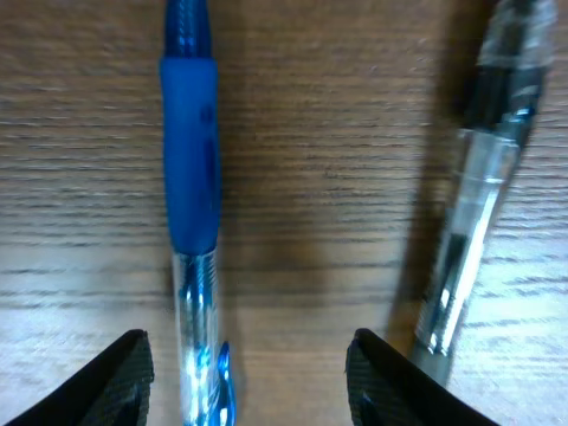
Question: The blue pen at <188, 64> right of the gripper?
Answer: no

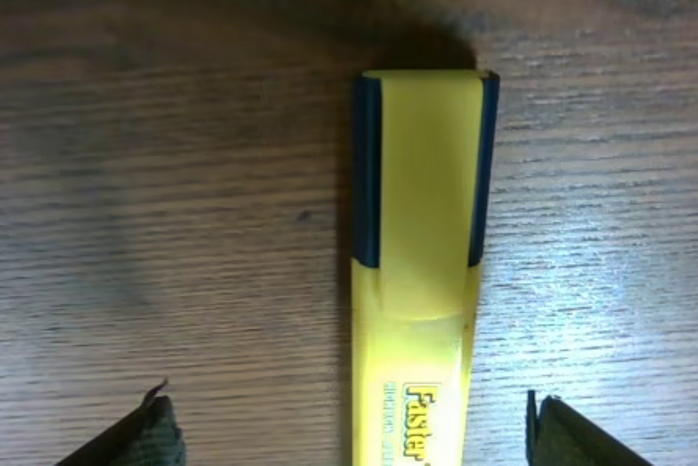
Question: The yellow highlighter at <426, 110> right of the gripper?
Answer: yes

